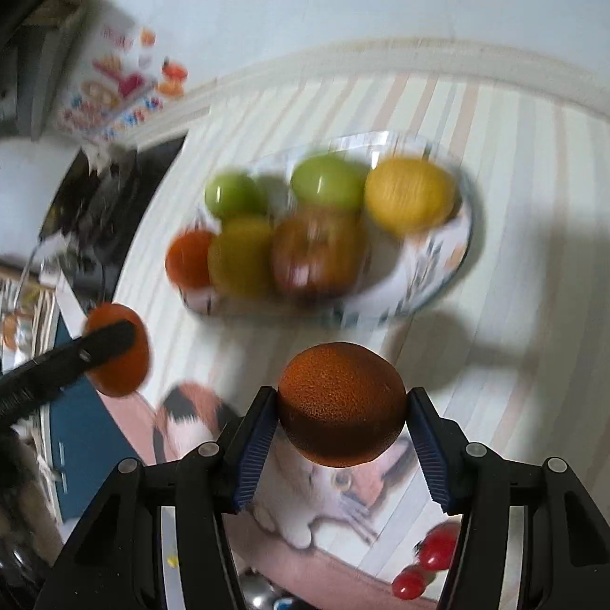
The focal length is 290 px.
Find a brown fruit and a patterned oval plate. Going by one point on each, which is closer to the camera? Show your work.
Brown fruit: at (341, 397), depth ≈ 9.9 cm
Patterned oval plate: at (404, 274), depth ≈ 19.2 cm
Compare the depths: 9.9 < 19.2
Answer: brown fruit
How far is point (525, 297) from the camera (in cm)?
16.6
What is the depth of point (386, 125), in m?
0.233
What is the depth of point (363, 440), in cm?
9.8
